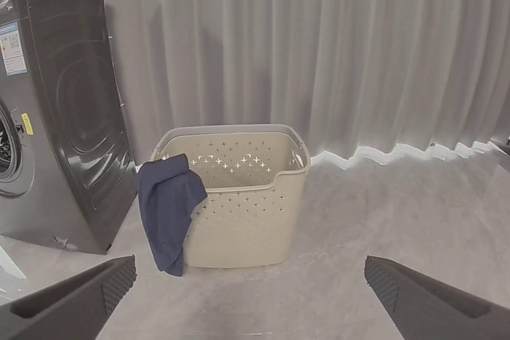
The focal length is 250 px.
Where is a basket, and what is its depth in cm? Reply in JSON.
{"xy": [251, 169], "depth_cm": 80.7}
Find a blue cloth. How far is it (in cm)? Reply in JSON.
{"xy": [172, 189], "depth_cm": 49.0}
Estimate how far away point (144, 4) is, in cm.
90.1
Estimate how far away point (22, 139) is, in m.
0.50
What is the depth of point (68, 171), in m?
0.56
